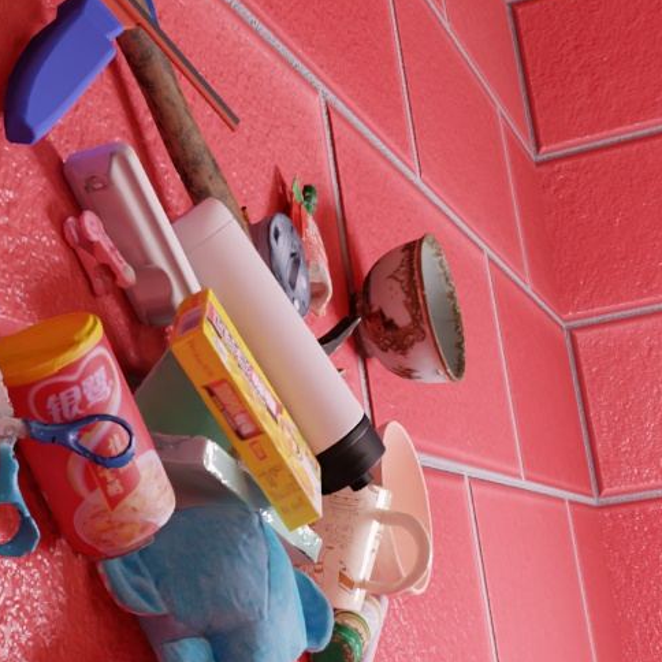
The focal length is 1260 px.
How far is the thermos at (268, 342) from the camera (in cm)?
89.8
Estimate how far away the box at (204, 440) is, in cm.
85.0
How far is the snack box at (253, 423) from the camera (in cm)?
80.9
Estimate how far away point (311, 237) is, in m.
1.155
